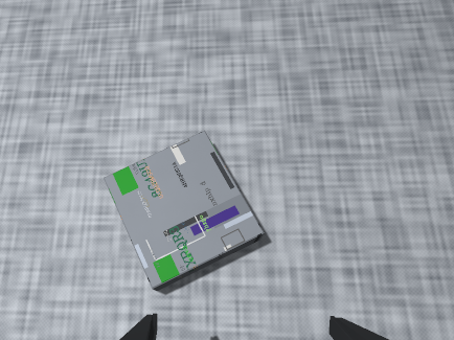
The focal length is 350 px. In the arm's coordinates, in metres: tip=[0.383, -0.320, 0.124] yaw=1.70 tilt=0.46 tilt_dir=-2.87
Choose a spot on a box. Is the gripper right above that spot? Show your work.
Box: at (182, 210)
Spot straight below the gripper: (230, 320)
Gap right in the image ≈ -0.029 m
Gap up in the image ≈ 0.068 m
Image right, in the arm's axes = (cos(yaw), sin(yaw)) = (cos(1.70), sin(1.70)) = (-0.129, 0.992)
Image up, in the arm's axes = (-sin(yaw), cos(yaw)) = (-0.992, -0.129)
Move = gap right × image right + gap up × image up = -0.029 × (-0.129, 0.992) + 0.068 × (-0.992, -0.129) = (-0.064, -0.038) m
Target = tip + move = (0.383, -0.320) + (-0.064, -0.038) = (0.319, -0.358) m
Distance to move = √((-0.064)² + (-0.038)²) = 0.074 m
Lined up (within 0.02 m)? 0.074 ≥ 0.02, so no
